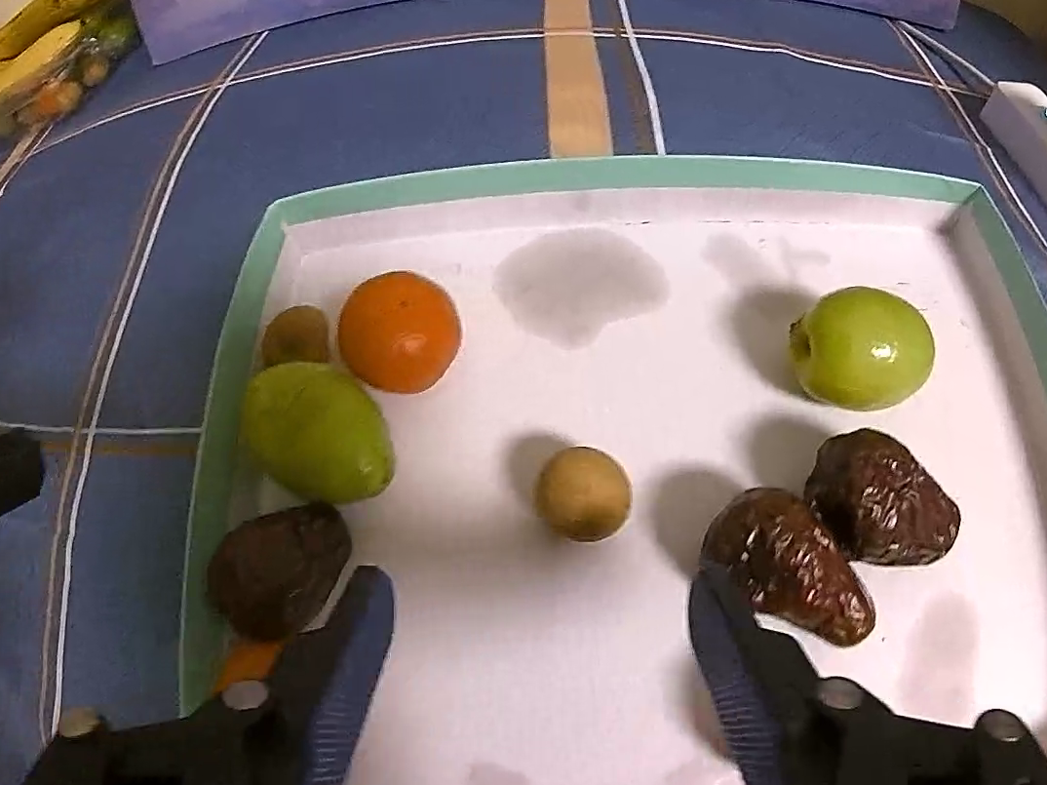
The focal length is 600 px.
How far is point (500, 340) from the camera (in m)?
0.20
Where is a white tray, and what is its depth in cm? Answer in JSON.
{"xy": [1017, 300], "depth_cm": 17.6}
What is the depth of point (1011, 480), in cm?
16.6
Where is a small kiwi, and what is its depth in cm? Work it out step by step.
Position in the image: (583, 492)
Edge pixels: (533, 494), (632, 494)
Size in the image = 632 - 533 = 99 px
True size ~ 2.7 cm
Depth = focal length * true size / size in the image = 600 * 2.7 / 99 = 16.4 cm
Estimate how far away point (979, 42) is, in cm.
28.7
